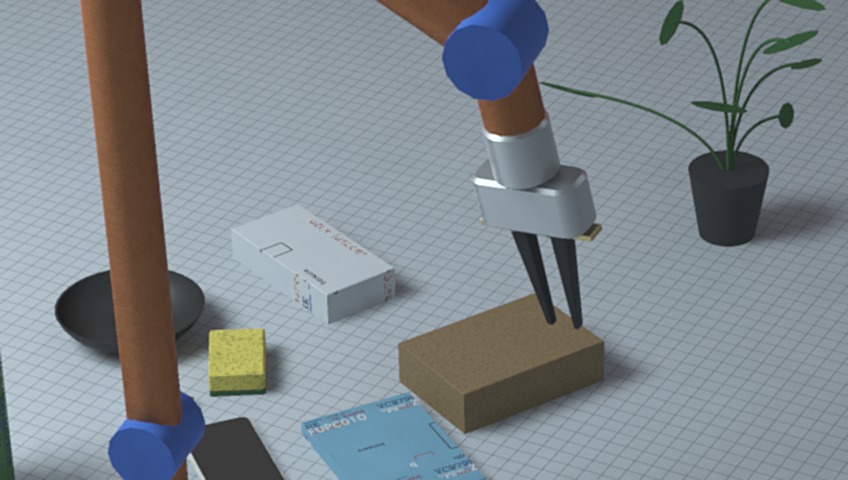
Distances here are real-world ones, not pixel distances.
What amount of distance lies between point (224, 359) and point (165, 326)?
45.0 centimetres

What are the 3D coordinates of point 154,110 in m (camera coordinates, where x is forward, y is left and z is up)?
(3.539, 0.325, 0.156)

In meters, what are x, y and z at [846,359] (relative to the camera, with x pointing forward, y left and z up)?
(3.013, -0.434, -0.123)

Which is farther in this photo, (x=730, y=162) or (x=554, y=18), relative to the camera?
(x=554, y=18)

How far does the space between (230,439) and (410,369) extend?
20.2 cm

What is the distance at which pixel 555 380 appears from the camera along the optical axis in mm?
2950

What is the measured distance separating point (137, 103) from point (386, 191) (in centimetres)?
93.7

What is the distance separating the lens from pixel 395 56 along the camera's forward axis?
364.9cm

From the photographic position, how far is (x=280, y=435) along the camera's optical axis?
291.8cm

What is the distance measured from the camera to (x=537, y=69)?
360.8 cm

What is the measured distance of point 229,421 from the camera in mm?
2927

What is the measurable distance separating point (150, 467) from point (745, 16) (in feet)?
4.566

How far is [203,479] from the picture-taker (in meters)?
2.841

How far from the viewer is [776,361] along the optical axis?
9.886ft

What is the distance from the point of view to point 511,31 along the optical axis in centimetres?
223.0

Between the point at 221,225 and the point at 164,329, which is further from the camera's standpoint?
the point at 221,225

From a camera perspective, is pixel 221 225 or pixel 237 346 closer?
pixel 237 346
